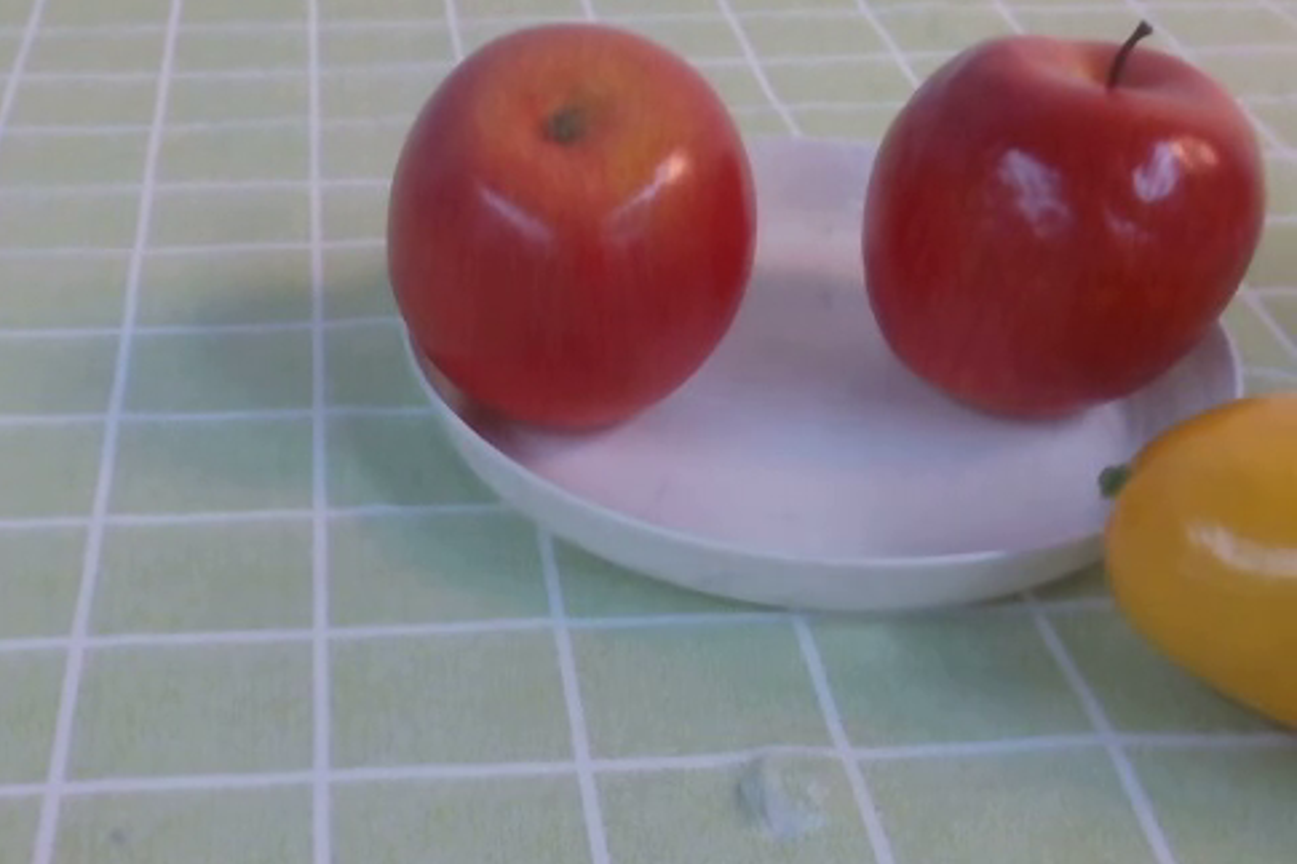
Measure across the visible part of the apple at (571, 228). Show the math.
Physical size: about 7.7 cm
Edges: (389, 228), (755, 228)
Size in the image = 755 - 389 = 366 px
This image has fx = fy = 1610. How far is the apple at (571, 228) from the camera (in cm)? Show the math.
Depth = focal length * physical size / size in the image = 1610 * 7.7 / 366 = 33.9 cm
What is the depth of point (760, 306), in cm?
41.0
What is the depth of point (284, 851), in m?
0.280
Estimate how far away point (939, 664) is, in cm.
31.4
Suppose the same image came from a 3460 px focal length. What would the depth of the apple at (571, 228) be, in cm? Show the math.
Depth = focal length * physical size / size in the image = 3460 * 7.7 / 366 = 72.8 cm
